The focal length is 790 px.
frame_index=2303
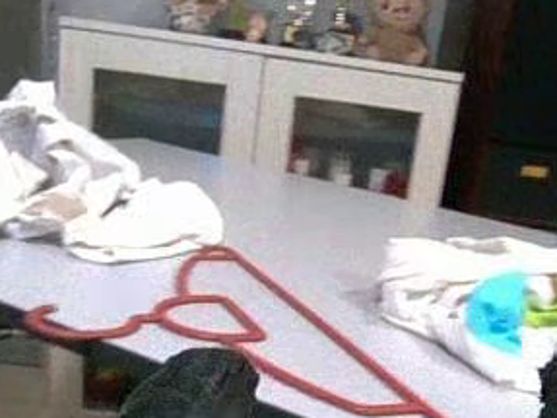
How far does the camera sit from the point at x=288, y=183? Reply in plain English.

That's 1.165 m.

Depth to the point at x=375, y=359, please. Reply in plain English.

Roughly 0.509 m from the viewpoint.

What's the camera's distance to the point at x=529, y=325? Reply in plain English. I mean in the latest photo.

I'd estimate 0.540 m.

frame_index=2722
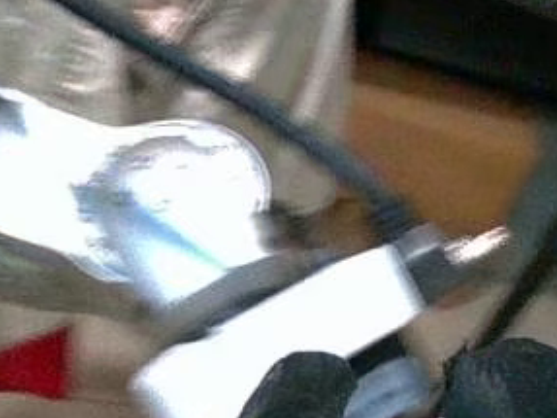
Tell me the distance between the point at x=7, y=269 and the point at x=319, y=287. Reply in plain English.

Around 0.117 m.

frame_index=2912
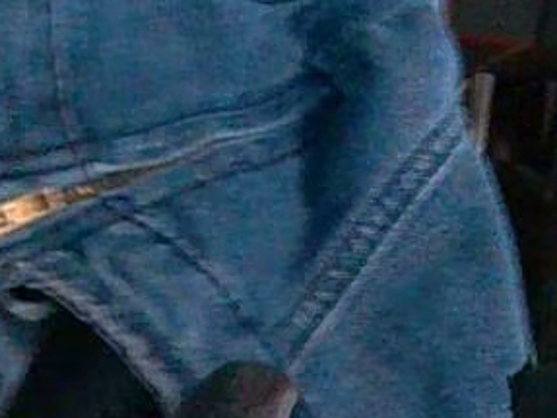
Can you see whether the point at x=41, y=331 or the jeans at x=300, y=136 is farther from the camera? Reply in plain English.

The jeans at x=300, y=136, by depth.

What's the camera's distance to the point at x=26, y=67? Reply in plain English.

Approximately 0.160 m.

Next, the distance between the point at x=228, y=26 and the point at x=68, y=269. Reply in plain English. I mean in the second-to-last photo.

0.468 m

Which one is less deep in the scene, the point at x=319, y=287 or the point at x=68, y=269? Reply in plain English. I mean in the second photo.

The point at x=319, y=287 is the nearer one.

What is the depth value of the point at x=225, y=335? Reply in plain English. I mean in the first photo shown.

Roughly 0.512 m from the viewpoint.

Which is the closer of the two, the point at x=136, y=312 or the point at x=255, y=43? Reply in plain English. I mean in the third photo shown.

The point at x=136, y=312 is closer to the camera.

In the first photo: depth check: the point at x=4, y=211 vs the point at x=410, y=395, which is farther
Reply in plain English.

The more distant is the point at x=4, y=211.

